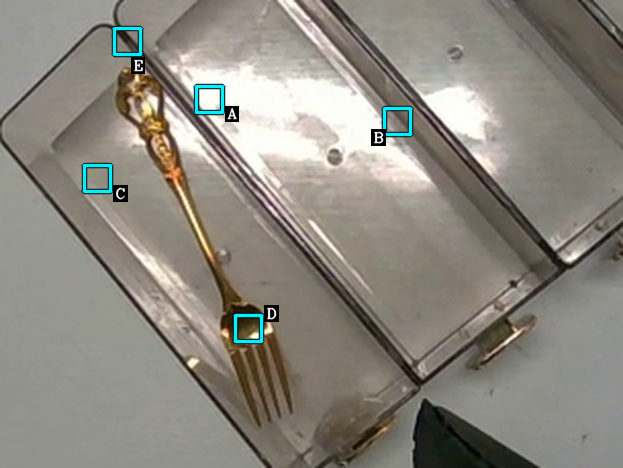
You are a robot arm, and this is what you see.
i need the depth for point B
428 mm
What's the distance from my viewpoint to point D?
420 mm
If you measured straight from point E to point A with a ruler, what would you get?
63 mm
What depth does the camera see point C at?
440 mm
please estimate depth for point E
386 mm
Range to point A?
437 mm
